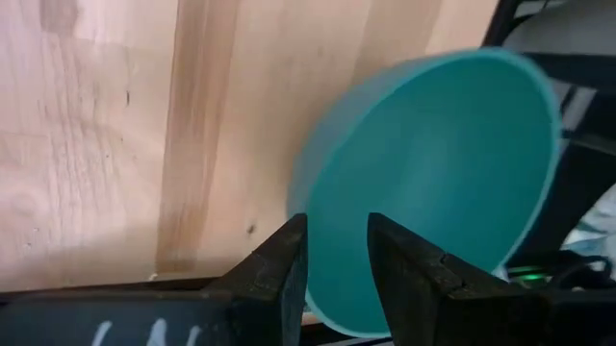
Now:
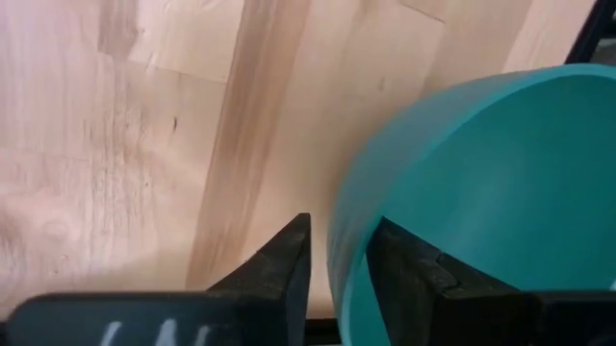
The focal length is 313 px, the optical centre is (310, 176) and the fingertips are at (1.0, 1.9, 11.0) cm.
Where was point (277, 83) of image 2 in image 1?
[222, 52]
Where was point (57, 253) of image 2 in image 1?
[28, 226]
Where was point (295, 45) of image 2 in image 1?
[234, 14]
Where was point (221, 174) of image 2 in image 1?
[178, 142]
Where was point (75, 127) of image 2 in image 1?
[29, 104]
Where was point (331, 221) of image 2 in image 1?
[290, 191]
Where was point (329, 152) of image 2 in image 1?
[280, 118]
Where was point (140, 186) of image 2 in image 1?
[101, 158]
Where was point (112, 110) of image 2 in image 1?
[64, 86]
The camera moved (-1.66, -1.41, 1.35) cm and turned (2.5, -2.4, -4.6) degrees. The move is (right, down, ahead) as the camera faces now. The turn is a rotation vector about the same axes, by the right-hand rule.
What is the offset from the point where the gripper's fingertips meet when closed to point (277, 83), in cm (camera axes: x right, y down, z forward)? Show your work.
In image 1: (222, 52)
Lens distortion: small
Without the rotation = (222, 52) rotated by (-2.5, 2.4, 4.6) degrees = (247, 63)
Shift in x = 247 - 277 = -30 px
Pixels from centre = 247 - 310 = -63 px
Depth = (focal length * move right - pixels from centre * move ahead) / shift = (313 * (-1.66) - (-63) * 1.35) / (-30) = (-519.58 - (-85.05)) / (-30) = -434.53 / (-30) = 14.5 cm
Right of the camera = (x - centre x) * depth / focal length = (277 - 310) * 14.5 / 313 = -1.5 cm
Down from the camera = (y - centre y) * depth / focal length = (83 - 176) * 14.5 / 313 = -4.3 cm
Offset = (right, down, depth) - fingertips = (-1.5, -4.3, 14.5) - (1.0, 1.9, 11.0) = (-2.5, -6.2, 3.5) cm
Is that point where the fingertips would close? no
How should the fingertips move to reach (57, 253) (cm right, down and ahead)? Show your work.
In image 1: (28, 226)
Lens distortion: small
Without the rotation = (28, 226) rotated by (-2.5, 2.4, 4.6) degrees = (46, 216)
Shift in y = 216 - 253 = -37 px
Pixels from centre = 216 - 176 = 40 px
Depth = (focal length * move down - pixels from centre * move ahead) / shift = (313 * (-1.41) - 40 * 1.35) / (-37) = (-441.33 - 54) / (-37) = -495.33 / (-37) = 13.4 cm
Right of the camera ≈ -11.0 cm
Down from the camera ≈ 3.4 cm
Offset = (right, down, depth) - fingertips = (-11.0, 3.4, 13.4) - (1.0, 1.9, 11.0) = (-12.0, 1.5, 2.4) cm
Is that point where the fingertips would close? no
